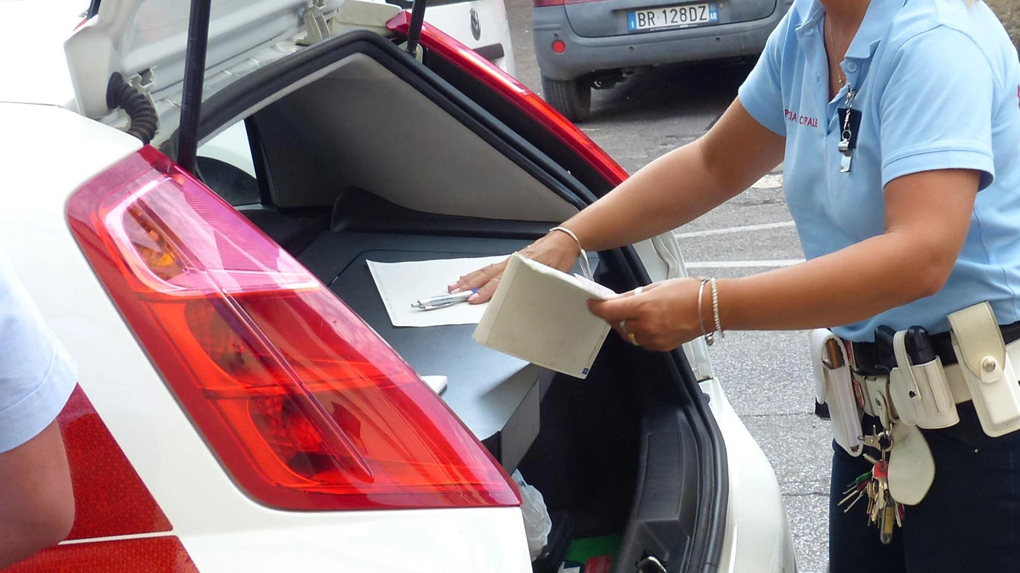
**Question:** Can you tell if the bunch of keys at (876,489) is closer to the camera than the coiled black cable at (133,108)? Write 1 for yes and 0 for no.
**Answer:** 0

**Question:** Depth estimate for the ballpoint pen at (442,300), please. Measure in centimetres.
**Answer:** 245.2 cm

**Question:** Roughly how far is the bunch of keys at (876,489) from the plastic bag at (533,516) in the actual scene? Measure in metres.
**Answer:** 0.509 m

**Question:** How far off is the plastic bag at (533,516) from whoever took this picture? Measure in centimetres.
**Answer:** 237.1 cm

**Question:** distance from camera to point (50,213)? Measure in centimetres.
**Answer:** 168.2 cm

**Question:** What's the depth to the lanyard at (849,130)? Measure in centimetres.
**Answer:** 197.9 cm

